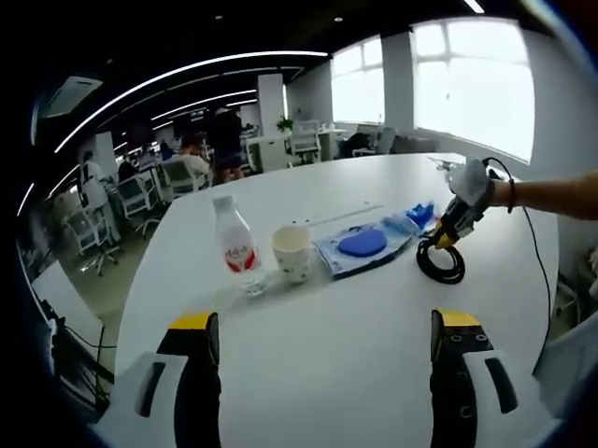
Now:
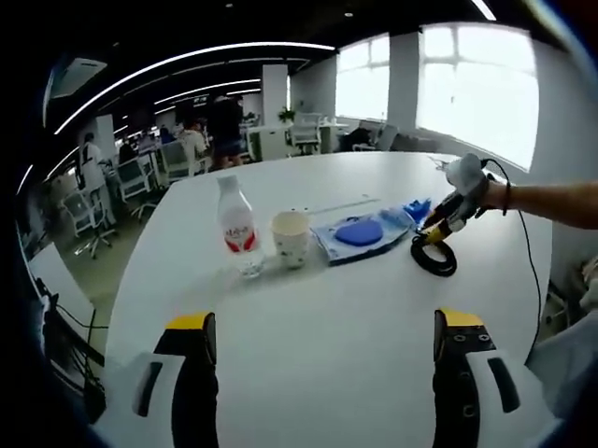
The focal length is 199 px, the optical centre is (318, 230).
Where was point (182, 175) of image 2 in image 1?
[184, 191]
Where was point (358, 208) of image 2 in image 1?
[360, 216]
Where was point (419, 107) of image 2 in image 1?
[415, 107]
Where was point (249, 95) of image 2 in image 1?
[247, 106]
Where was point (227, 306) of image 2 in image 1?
[231, 324]
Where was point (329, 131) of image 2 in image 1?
[328, 137]
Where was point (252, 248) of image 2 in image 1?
[253, 267]
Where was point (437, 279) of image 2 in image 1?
[444, 287]
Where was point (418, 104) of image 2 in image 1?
[414, 104]
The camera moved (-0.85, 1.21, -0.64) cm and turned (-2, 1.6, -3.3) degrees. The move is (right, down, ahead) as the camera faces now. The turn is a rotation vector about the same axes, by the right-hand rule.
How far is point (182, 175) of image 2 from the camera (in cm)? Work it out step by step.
Same point in image 1: (184, 191)
Lens distortion: too large to triangulate
Depth ≈ 189.8 cm
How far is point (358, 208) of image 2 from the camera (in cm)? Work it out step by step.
Same point in image 1: (360, 216)
Lens distortion: small
Corrected for the turn = (360, 216) rotated by (2, -1.6, 3.3) degrees = (355, 211)
Parallax in x = 355 - 358 = -3 px, too small to triangulate
Depth ≈ 52.6 cm
